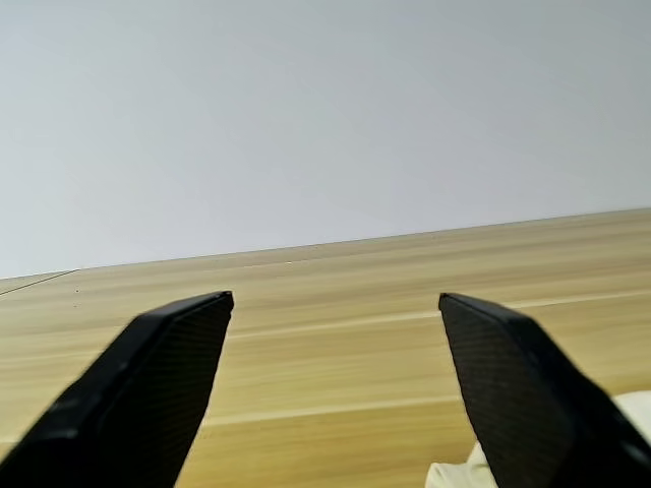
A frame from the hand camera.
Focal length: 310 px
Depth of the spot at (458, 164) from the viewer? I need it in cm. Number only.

54.0

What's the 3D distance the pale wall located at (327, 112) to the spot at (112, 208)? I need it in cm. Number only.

43.2

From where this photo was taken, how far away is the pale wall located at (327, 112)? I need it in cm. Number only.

52.5

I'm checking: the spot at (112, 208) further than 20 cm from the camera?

Yep

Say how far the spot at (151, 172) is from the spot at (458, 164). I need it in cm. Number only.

54.9

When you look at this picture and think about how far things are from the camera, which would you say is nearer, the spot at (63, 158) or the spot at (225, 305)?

spot at (225, 305)

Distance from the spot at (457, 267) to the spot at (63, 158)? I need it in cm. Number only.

70.0

